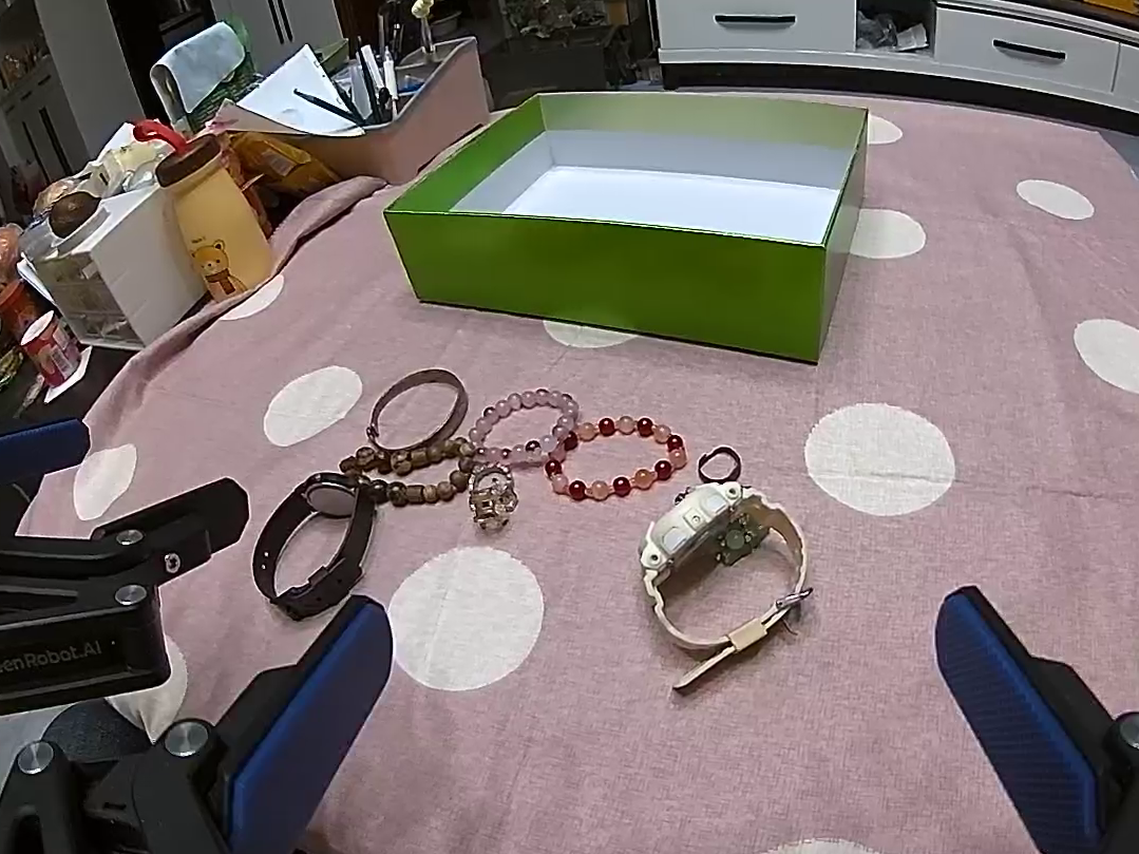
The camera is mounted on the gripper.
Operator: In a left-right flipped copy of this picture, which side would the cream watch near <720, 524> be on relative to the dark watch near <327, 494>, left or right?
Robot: left
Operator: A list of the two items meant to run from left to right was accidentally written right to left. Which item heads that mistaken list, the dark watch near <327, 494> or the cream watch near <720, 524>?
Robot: the cream watch
